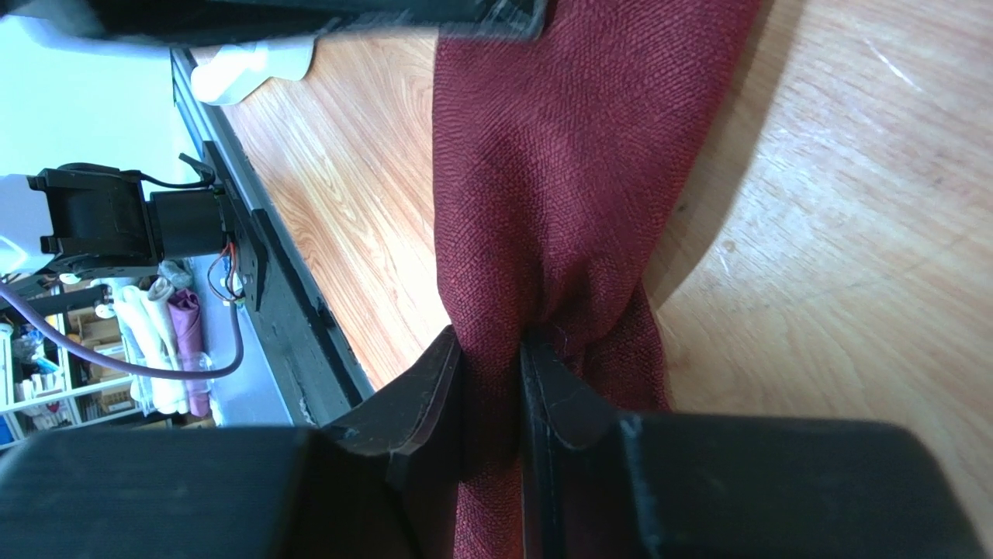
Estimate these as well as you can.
Query: Figure out the distance from the fingertips to the cloth @ [574, 113]. Measure in inches.
Result: 2.8
